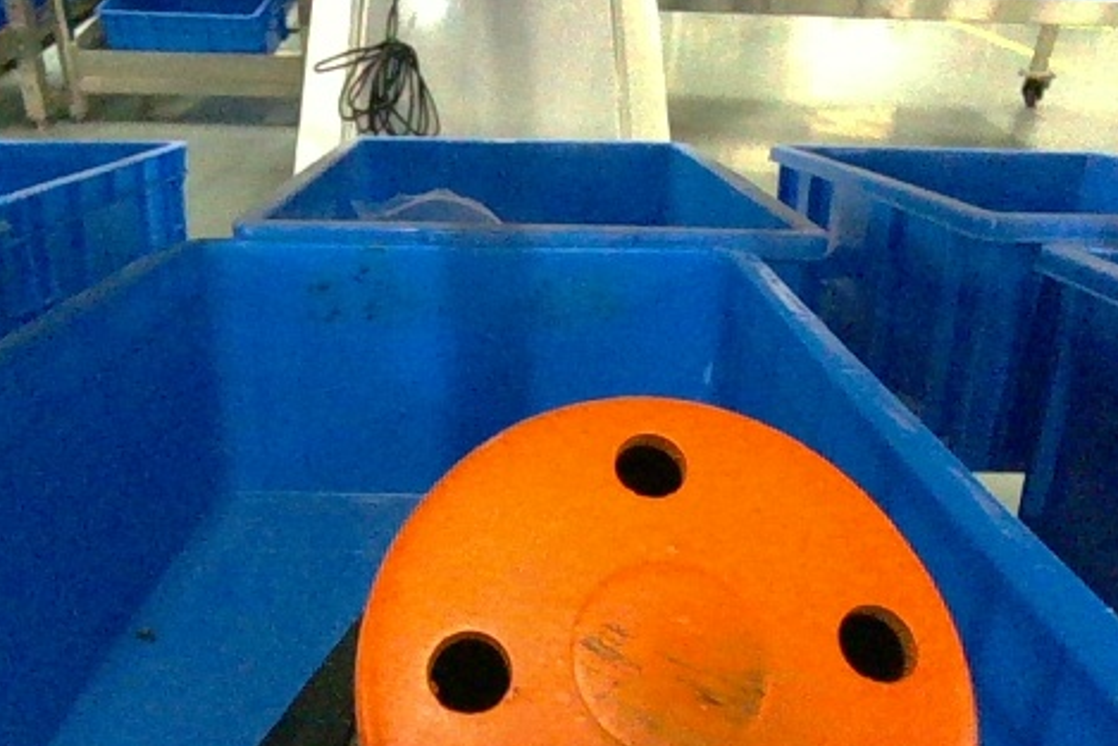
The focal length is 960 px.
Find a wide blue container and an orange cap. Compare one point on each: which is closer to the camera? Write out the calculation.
Wide blue container: at (938, 232), depth ≈ 62.5 cm
Orange cap: at (668, 723), depth ≈ 6.3 cm
Depths: 6.3 < 62.5
Answer: orange cap
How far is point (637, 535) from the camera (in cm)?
6.7
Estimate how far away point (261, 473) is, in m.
0.575
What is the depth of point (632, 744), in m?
0.062
